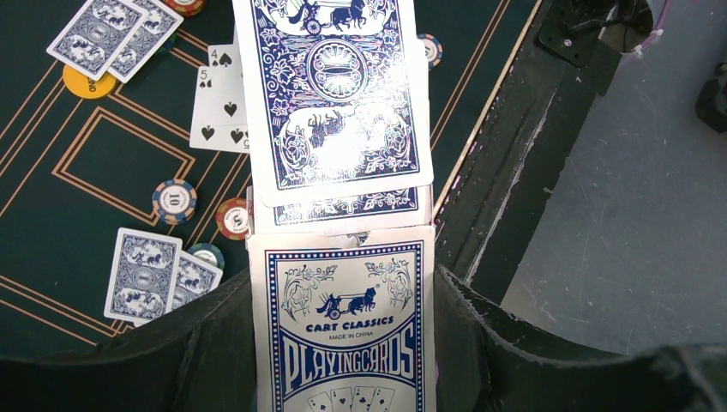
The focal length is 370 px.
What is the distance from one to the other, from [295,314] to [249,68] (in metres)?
0.079

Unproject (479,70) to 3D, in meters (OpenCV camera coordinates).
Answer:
(0.131, -0.165, 0.437)

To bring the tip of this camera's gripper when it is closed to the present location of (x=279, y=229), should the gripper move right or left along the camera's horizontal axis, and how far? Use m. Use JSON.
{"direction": "left", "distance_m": 0.021}

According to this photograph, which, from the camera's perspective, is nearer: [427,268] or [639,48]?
[427,268]

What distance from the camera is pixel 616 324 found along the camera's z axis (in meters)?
0.434

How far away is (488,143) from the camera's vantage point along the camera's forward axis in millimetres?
431

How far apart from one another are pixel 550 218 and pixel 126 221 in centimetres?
45.9

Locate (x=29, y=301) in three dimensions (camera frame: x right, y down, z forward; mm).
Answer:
(-318, 86, 341)

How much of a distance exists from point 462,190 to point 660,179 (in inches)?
10.47

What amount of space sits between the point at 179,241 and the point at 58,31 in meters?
0.245

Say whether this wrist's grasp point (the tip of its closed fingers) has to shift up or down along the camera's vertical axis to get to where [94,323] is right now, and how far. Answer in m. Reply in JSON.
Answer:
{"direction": "down", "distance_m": 0.085}

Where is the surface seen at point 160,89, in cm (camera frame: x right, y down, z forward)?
(-21.4, -12.3, 37.5)

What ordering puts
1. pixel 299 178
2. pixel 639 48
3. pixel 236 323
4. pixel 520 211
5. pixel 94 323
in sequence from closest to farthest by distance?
pixel 236 323
pixel 299 178
pixel 94 323
pixel 520 211
pixel 639 48

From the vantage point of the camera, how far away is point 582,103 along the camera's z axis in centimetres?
45.1

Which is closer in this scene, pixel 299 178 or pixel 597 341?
pixel 299 178

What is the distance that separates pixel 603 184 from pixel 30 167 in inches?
24.44

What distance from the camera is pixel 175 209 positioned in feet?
1.158

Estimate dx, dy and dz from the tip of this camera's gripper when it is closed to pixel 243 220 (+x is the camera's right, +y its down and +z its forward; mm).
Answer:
(-117, -13, 217)

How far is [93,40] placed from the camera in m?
0.363

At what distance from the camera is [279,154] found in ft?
0.391

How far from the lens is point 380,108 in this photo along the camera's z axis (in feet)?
0.423

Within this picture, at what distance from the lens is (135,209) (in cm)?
36.3

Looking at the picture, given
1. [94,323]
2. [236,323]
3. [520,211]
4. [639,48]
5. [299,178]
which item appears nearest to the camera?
[236,323]

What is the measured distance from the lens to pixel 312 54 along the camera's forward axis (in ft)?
0.403

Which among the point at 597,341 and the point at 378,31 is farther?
the point at 597,341

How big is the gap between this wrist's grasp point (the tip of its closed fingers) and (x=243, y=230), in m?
0.245

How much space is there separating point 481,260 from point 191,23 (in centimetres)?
40.4
